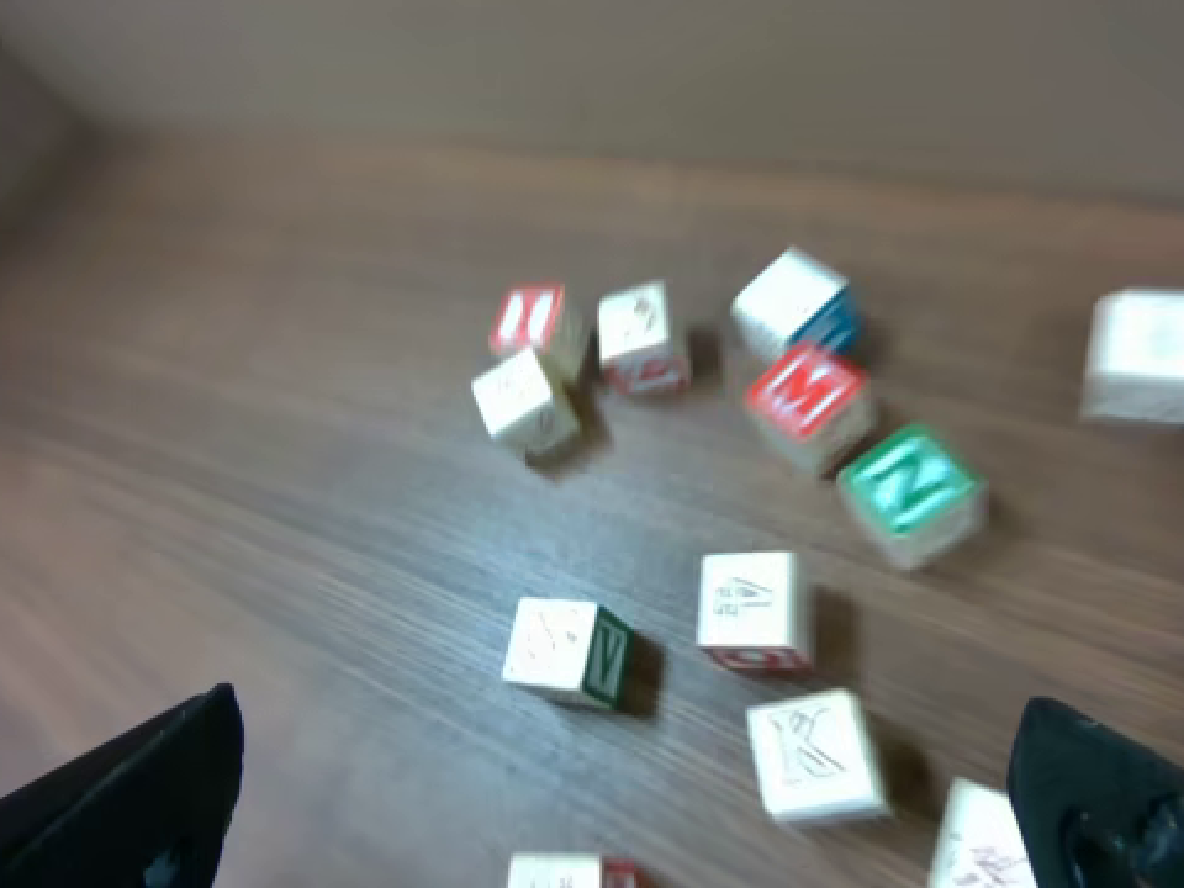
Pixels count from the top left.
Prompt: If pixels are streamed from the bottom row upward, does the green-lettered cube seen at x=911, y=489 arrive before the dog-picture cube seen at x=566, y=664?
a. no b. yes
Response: a.

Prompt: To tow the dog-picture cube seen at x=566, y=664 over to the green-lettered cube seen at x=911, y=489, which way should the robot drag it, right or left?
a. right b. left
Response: a.

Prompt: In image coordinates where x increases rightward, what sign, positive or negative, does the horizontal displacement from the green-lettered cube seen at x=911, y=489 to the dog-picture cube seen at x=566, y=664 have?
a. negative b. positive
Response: a.

